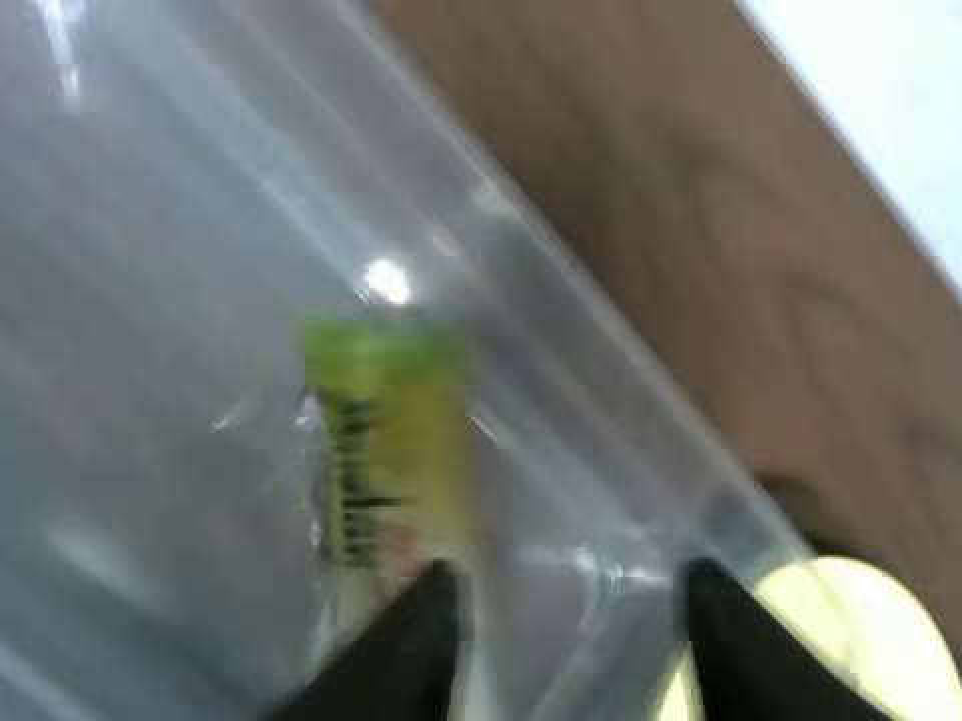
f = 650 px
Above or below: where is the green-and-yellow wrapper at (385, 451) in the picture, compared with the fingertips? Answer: above
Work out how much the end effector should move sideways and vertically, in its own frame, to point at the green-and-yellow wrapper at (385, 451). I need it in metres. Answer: left by 0.058 / down by 0.047
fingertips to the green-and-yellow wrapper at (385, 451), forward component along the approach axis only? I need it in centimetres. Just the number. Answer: 10.7
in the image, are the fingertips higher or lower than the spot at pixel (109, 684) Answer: higher
